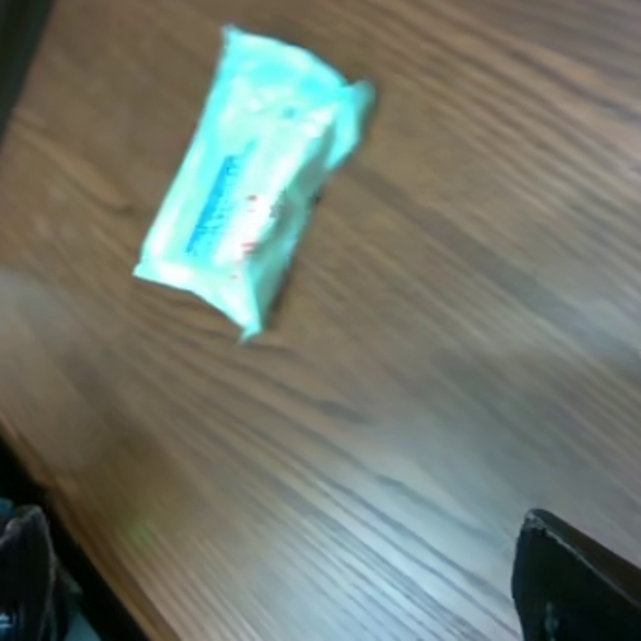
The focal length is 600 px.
Operator: Determine how far the end effector tips are from the teal wipes packet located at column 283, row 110.
Robot: 20.5 centimetres
